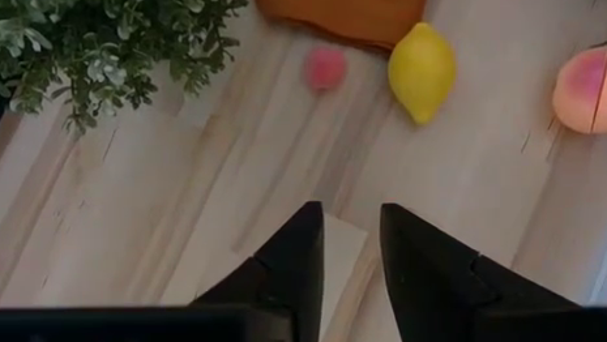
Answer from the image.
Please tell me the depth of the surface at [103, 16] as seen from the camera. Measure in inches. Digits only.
6.9
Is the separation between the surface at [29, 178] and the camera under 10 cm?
Nope.
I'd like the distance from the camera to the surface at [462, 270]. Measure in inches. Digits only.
2.7
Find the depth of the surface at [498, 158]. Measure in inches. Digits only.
11.1
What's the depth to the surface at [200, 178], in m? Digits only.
0.310
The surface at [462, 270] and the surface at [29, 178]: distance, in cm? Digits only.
35.0
